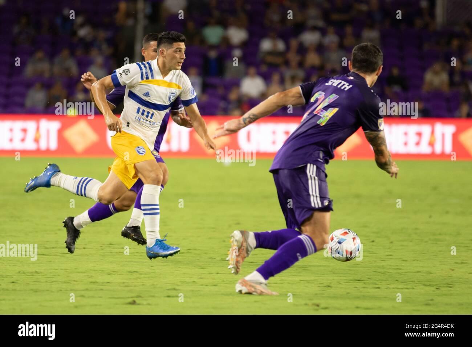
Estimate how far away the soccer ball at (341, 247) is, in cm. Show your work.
Opposite edges: (327, 245), (360, 244)
Real size: about 28.4 cm
Size in the image = sqrt((360 - 327)^2 + (245 - 244)^2) = 33 px
Focal length: about 690 px
Depth = focal length * real size / size in the image = 690 * 28.4 / 33 = 593.8 cm
